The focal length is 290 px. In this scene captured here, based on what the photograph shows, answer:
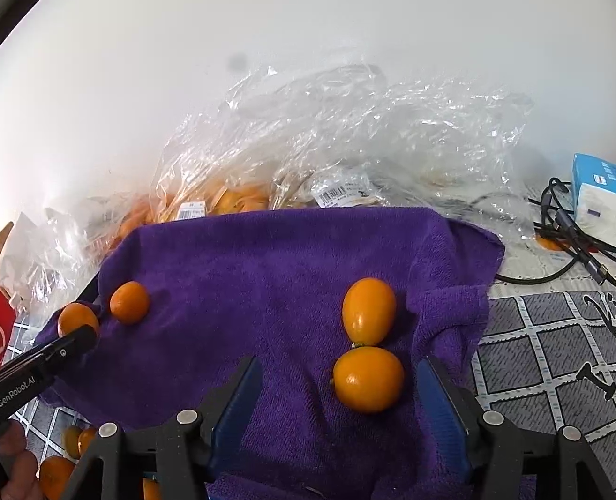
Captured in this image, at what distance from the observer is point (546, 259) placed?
0.18 m

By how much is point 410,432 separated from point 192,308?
0.612 ft

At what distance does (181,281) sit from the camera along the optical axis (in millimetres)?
256

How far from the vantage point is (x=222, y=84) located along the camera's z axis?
0.33 meters

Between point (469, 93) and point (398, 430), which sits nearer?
point (398, 430)

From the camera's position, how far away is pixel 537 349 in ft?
0.41

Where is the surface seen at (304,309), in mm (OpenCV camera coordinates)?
(-2, 40, 195)

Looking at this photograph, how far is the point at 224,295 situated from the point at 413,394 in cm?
16.1

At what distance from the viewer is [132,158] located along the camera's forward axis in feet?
1.34

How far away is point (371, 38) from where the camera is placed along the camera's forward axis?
0.27 m

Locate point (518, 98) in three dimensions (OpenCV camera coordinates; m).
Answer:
(0.207, -0.167, 0.209)

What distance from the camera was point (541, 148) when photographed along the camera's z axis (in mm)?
280

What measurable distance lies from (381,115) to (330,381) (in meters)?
0.25

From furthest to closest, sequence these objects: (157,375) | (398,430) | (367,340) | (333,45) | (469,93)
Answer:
(333,45) > (469,93) > (157,375) > (367,340) > (398,430)

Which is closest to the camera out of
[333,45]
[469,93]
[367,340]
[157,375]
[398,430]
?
[398,430]

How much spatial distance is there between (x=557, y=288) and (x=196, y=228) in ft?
1.08

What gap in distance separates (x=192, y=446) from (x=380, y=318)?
0.378ft

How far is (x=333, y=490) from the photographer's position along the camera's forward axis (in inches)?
3.81

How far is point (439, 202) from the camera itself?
0.26 metres

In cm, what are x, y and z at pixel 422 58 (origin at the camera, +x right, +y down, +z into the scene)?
(12.4, -23.1, 26.5)

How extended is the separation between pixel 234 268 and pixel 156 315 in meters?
0.08

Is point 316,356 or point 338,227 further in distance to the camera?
point 338,227
